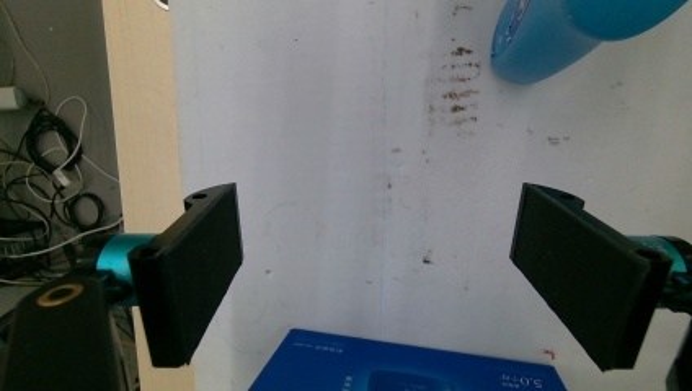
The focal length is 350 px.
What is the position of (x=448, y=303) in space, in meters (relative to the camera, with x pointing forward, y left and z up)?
(0.324, -0.095, -0.101)

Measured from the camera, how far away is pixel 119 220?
1.216 metres

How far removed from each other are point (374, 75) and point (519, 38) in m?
0.122

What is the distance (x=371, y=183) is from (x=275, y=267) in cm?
13.0

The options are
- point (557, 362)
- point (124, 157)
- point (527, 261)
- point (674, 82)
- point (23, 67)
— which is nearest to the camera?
point (527, 261)

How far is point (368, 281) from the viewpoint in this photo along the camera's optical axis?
0.336 m

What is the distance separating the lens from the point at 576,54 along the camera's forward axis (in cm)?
19.0

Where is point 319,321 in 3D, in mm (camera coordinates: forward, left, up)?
(354, 25, -128)

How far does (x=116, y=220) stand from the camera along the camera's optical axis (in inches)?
48.57

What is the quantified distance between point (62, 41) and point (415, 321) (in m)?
1.469

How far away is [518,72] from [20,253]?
5.797 ft

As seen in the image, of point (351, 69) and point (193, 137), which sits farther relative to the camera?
point (193, 137)

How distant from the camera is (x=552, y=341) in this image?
0.310 metres

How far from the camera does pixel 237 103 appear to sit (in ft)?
1.093

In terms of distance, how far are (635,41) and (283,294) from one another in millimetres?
366

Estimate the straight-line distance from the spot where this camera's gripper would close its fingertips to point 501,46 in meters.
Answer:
0.202

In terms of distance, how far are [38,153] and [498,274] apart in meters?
1.572

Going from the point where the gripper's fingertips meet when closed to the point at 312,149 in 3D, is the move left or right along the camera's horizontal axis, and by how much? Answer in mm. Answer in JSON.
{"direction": "left", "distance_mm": 40}

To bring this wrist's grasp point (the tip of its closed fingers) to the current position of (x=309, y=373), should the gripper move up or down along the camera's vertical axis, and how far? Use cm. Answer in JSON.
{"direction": "down", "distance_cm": 14.4}

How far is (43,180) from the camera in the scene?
4.162 ft

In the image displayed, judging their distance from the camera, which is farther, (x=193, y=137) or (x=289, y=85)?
(x=193, y=137)

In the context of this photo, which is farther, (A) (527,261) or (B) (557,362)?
(B) (557,362)

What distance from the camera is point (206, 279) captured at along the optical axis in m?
0.087

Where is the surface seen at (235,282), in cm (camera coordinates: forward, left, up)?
(36.6, 11.3, -9.2)

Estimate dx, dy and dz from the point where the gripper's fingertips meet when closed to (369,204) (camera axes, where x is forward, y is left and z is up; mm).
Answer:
(211, -12, -2)

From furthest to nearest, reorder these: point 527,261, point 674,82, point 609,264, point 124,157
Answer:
point 124,157
point 674,82
point 527,261
point 609,264

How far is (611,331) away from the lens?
69mm
